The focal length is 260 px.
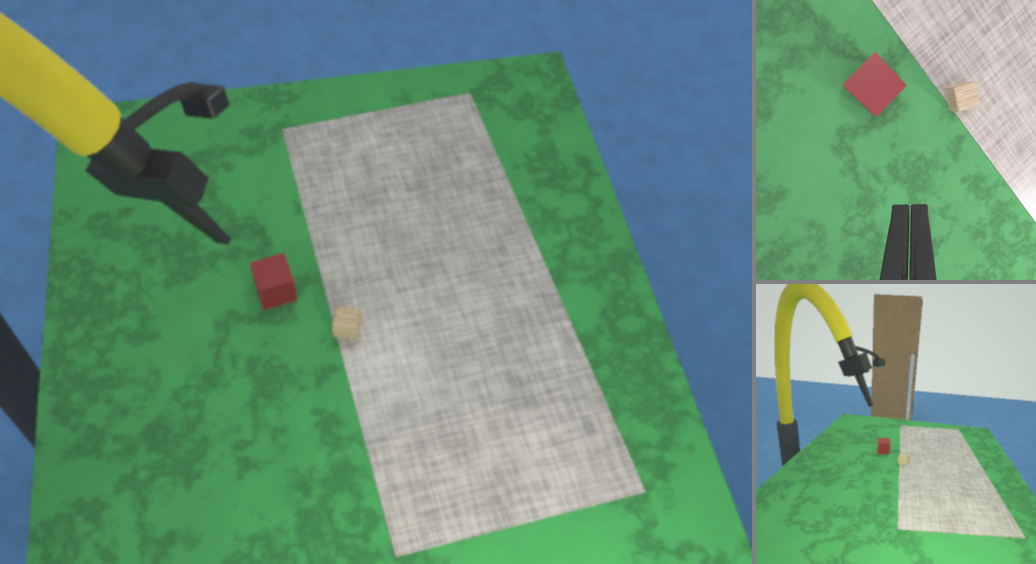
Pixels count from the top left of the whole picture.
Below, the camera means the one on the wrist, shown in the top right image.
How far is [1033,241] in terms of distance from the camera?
423 millimetres

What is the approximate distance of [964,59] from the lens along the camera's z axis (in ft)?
1.096

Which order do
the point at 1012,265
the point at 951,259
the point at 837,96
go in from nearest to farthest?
the point at 837,96, the point at 951,259, the point at 1012,265

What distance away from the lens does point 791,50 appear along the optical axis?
11.51 inches

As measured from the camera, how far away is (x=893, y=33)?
12.26 inches

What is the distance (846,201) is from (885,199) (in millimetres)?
51

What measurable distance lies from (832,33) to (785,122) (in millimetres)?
115

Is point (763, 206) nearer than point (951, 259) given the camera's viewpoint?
Yes

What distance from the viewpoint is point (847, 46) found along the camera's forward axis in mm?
303

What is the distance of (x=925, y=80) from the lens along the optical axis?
1.084ft

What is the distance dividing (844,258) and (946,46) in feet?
1.022

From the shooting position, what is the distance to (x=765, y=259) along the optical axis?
1.085 feet

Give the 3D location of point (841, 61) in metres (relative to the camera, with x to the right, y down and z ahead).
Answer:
(-0.063, -0.092, 0.305)

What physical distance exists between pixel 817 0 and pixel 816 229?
0.272 metres

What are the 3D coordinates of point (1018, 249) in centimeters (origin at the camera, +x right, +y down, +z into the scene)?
(20.6, 18.5, 41.9)

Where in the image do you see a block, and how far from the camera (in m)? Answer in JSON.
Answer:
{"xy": [874, 84], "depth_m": 0.271}

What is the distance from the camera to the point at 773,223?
32.5 centimetres
